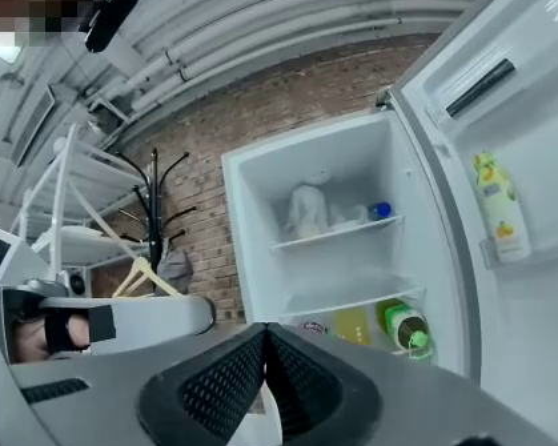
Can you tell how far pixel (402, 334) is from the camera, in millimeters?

Looks like 456 millimeters.

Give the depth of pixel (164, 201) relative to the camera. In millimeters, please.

Maybe 1265 millimeters.

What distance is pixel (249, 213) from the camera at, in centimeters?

Roughly 53 centimeters.

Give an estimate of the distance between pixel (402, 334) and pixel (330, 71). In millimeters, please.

About 1460 millimeters.

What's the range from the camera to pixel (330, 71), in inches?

The depth is 44 inches.

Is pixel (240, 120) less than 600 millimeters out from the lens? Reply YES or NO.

NO

